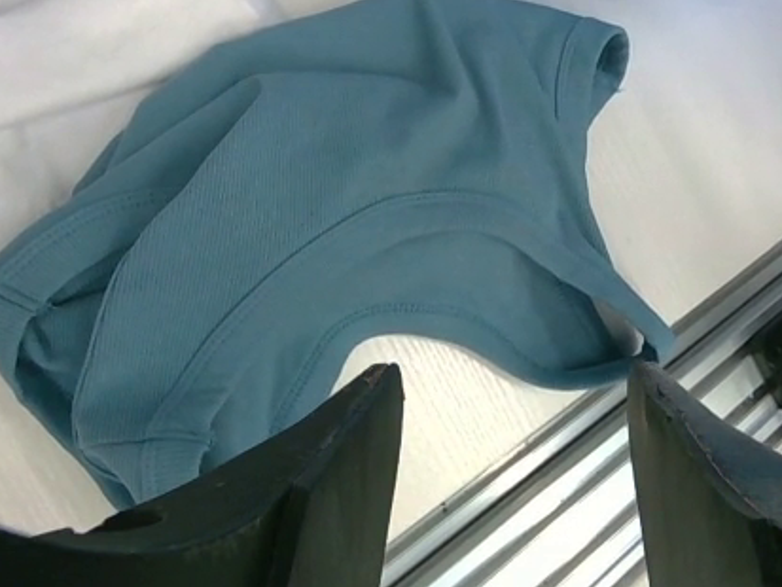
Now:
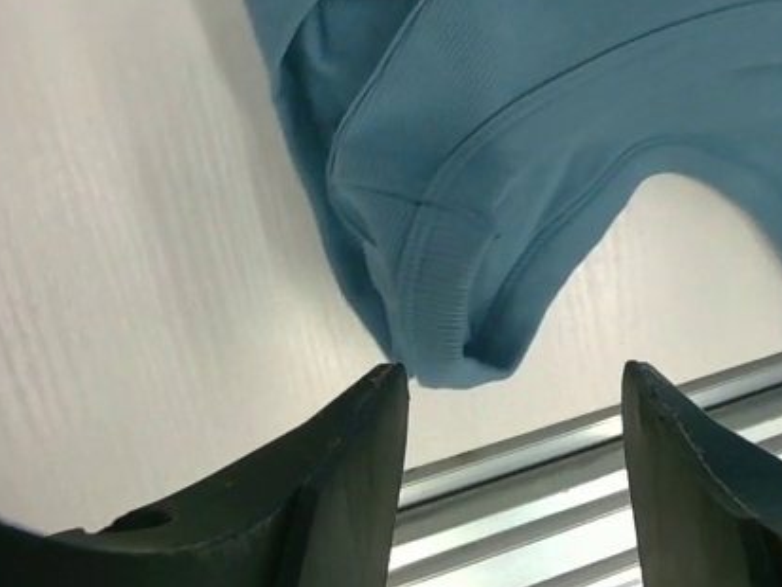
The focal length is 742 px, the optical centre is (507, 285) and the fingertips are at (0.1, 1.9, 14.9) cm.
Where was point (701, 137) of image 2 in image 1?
[380, 305]
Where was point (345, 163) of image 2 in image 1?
[84, 431]
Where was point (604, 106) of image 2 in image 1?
[277, 318]
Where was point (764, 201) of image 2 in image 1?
[460, 330]
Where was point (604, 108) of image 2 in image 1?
[278, 320]
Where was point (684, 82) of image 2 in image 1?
[333, 280]
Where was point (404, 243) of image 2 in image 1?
[139, 474]
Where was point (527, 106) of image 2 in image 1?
[217, 339]
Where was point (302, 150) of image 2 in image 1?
[60, 429]
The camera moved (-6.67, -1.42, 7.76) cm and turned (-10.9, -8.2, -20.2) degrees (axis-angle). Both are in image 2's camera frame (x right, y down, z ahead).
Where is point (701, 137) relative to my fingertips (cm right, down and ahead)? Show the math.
Same point in image 1: (380, 305)
Lens distortion: small
Corrected for the turn = (380, 305) rotated by (10.9, 8.2, 20.2) degrees = (510, 139)
Shift in x = 510 - 701 = -191 px
Pixels from centre = 510 - 507 = 3 px
Depth = (focal length × move right - pixels from centre × move ahead) / shift = (742 × (-6.67) - 3 × 7.76) / (-191) = (-4949.14 - 23.28) / (-191) = -4972.42 / (-191) = 26.0 cm
Right of the camera = (x - centre x) × depth / focal length = (701 - 507) × 26.0 / 742 = 6.8 cm
Down from the camera = (y - centre y) × depth / focal length = (137 - 285) × 26.0 / 742 = -5.2 cm
From the fingertips = (right, down, depth) - fingertips = (6.8, -5.2, 26.0) - (0.1, 1.9, 14.9) = (6.7, -7.1, 11.1) cm
Between the fingers? no
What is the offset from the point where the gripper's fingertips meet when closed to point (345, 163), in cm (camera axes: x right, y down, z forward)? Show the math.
Same point in image 1: (84, 431)
Lens distortion: small
Corrected for the turn = (84, 431) rotated by (10.9, 8.2, 20.2) degrees = (215, 160)
Shift in x = 215 - 345 = -130 px
Pixels from centre = 215 - 507 = -292 px
Depth = (focal length × move right - pixels from centre × move ahead) / shift = (742 × (-6.67) - (-292) × 7.76) / (-130) = (-4949.14 - (-2265.92)) / (-130) = -2683.22 / (-130) = 20.6 cm
Right of the camera = (x - centre x) × depth / focal length = (345 - 507) × 20.6 / 742 = -4.5 cm
Down from the camera = (y - centre y) × depth / focal length = (163 - 285) × 20.6 / 742 = -3.4 cm
From the fingertips = (right, down, depth) - fingertips = (-4.5, -3.4, 20.6) - (0.1, 1.9, 14.9) = (-4.6, -5.3, 5.7) cm
Between the fingers? no
